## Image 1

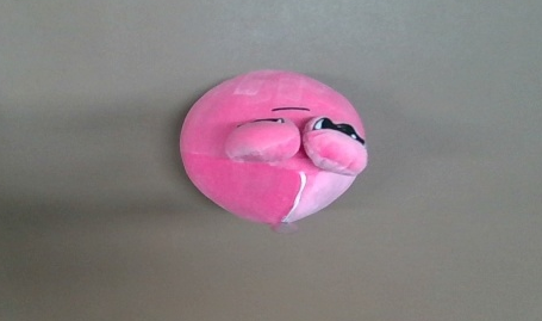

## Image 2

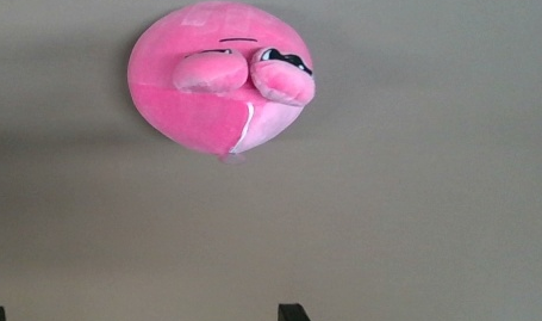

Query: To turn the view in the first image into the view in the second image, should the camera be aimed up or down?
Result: down
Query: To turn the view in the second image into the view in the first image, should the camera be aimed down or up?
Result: up
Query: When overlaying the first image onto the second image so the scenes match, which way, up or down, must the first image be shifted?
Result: up
